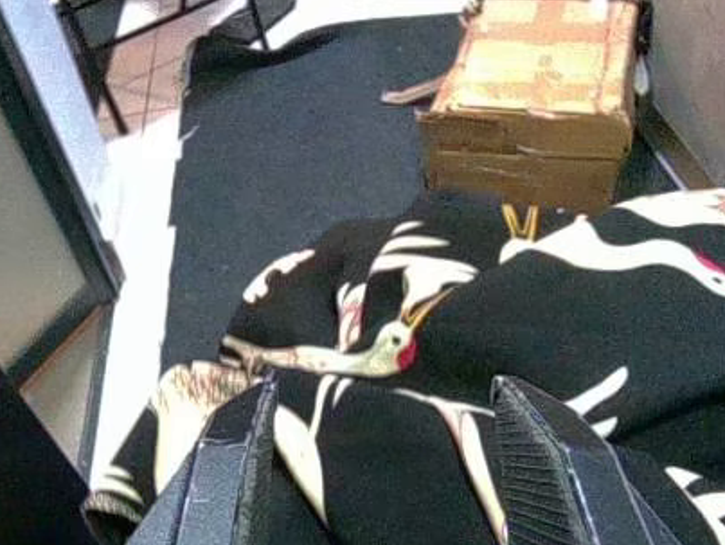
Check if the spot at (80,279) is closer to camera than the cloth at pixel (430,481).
No.
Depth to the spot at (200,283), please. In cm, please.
117.2 cm.
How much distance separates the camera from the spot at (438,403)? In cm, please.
23.9 cm.
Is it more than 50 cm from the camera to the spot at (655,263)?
No.
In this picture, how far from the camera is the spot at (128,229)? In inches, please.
49.9 in.
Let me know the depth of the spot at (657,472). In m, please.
0.224 m.
